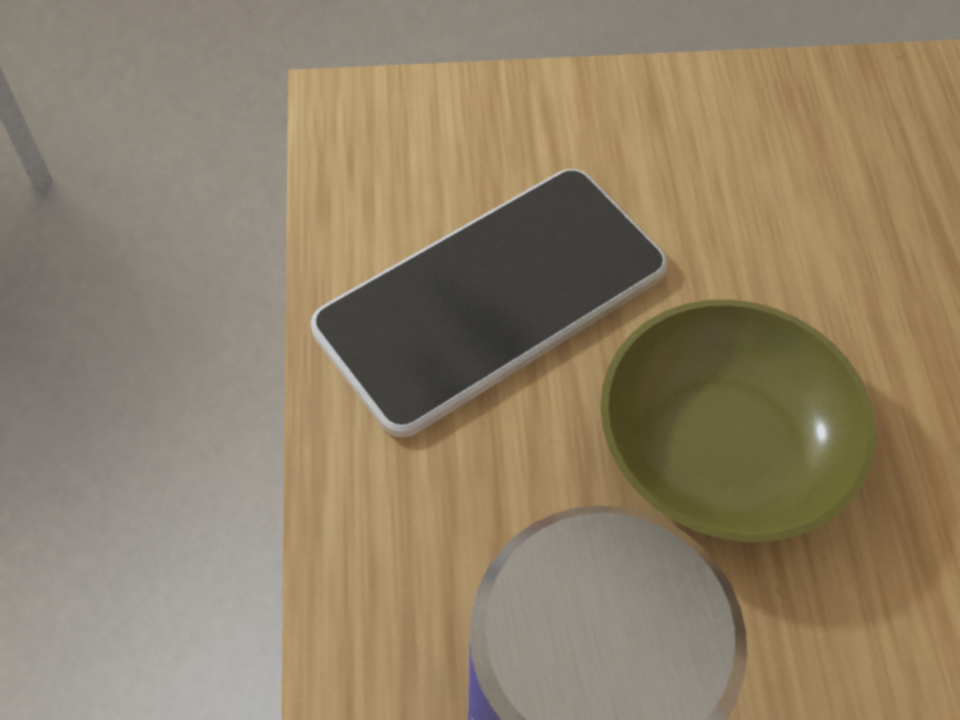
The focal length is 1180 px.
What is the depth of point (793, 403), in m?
0.467
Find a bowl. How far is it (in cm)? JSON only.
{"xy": [738, 420], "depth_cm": 46.4}
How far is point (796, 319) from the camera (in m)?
0.464
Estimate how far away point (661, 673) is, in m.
0.306
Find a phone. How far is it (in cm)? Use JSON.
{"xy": [486, 300], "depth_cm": 48.7}
